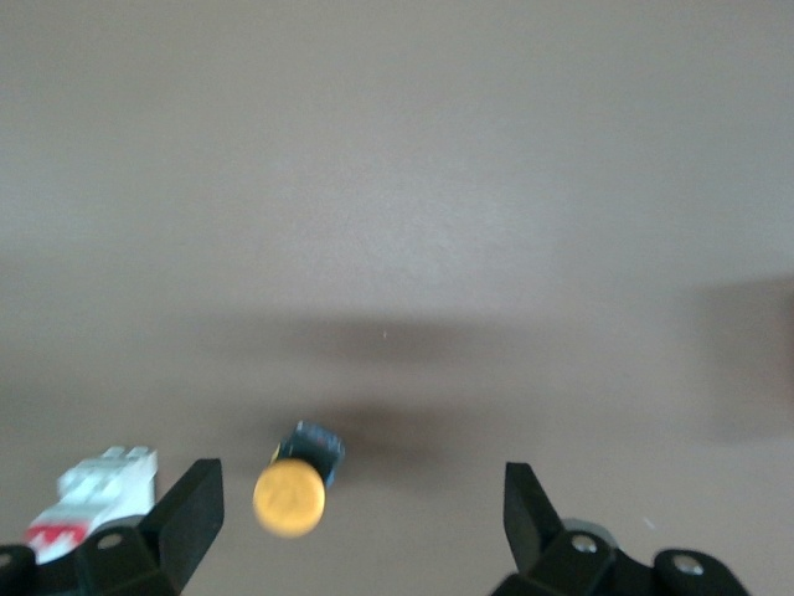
Prompt: does the yellow button located at (288,491) fall within 2 in of gripper tips
Response: No.

